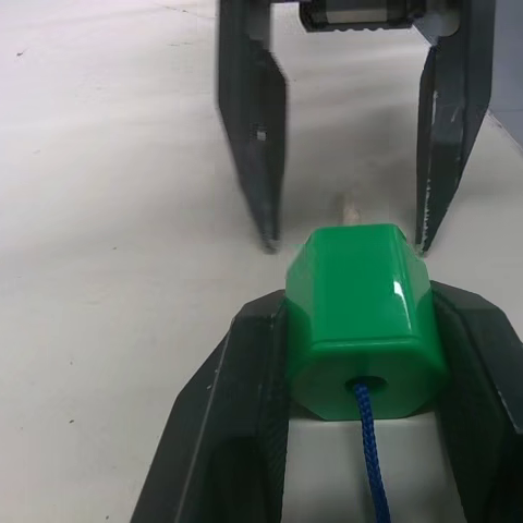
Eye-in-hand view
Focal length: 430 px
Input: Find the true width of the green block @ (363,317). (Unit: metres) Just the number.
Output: 0.028
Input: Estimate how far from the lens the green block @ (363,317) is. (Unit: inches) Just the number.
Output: 2.9
